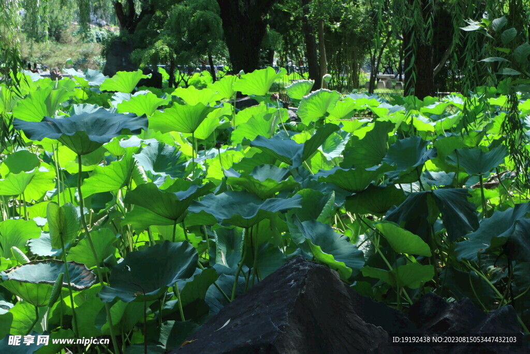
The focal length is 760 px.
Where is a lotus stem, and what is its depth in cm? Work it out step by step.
Position in the image: (70, 289)
Edges: (61, 235), (77, 336)
Apparent size = sqrt((77 - 61)**2 + (336 - 235)**2) = 102 px
True size ~ 39.1 cm
Distance = focal length * true size / apparent size = 760 * 39.1 / 102 = 291.3 cm
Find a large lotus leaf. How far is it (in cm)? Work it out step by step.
Position in the image: (84, 128)
Edges: (15, 127), (147, 125)
Apparent size = sqrt((147 - 15)**2 + (127 - 125)**2) = 132 px
True size ~ 50.6 cm
Distance = focal length * true size / apparent size = 760 * 50.6 / 132 = 291.3 cm
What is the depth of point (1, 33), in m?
3.158
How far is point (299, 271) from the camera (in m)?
2.681
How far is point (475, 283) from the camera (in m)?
2.976
